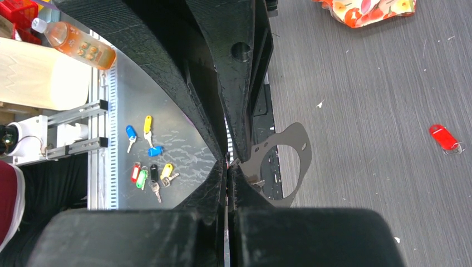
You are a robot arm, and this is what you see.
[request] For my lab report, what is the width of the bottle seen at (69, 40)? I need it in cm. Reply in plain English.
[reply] The width across the bottle seen at (69, 40) works out to 7.5 cm.
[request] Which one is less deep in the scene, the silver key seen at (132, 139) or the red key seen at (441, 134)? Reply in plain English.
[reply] In the comparison between the silver key seen at (132, 139) and the red key seen at (441, 134), the closer to the camera is the red key.
